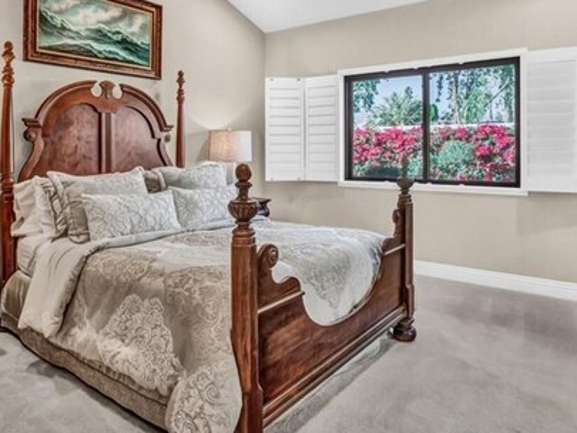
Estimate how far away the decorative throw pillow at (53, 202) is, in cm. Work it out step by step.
Endpoints: (47, 175), (64, 235)
Actual size ≈ 39.9 cm
Size in the image = √((64 - 47)² + (235 - 175)²) = 62 px
Focal length ≈ 460 px
Depth = focal length · actual size / size in the image = 460 · 39.9 / 62 = 296.0 cm
